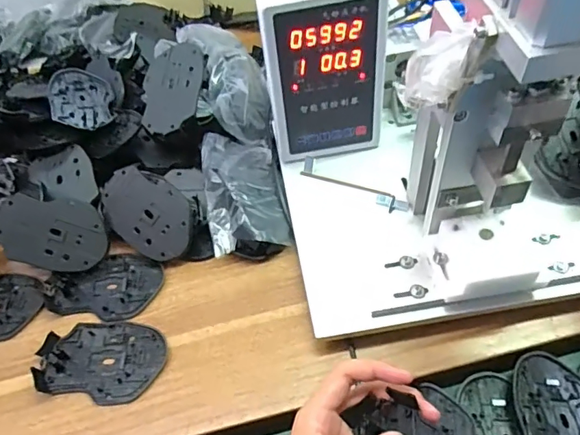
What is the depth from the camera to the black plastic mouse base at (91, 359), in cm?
44.8
